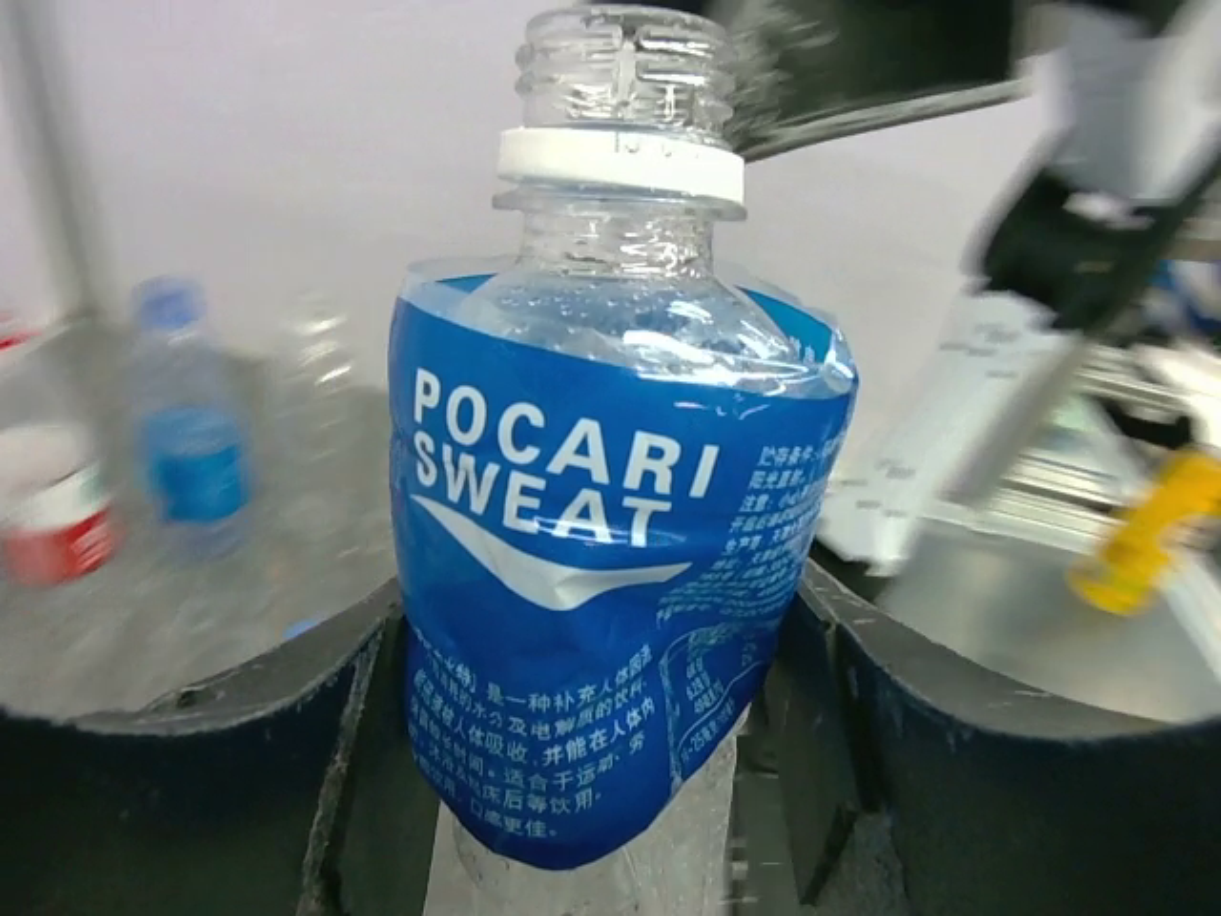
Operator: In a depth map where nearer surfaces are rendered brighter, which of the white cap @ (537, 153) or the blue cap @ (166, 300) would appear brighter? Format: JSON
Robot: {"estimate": "the white cap"}
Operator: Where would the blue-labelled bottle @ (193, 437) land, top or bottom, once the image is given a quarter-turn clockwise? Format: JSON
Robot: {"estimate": "top"}
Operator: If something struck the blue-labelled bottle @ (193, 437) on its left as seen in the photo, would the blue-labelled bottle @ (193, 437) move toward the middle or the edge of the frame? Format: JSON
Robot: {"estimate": "the middle"}
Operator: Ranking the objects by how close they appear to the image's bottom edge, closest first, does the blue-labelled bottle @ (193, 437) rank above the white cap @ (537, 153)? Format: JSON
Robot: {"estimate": "yes"}
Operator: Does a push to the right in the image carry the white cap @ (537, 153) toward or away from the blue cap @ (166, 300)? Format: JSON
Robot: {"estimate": "away from"}
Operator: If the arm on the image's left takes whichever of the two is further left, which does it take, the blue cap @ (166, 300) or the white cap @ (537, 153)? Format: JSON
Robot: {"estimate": "the blue cap"}
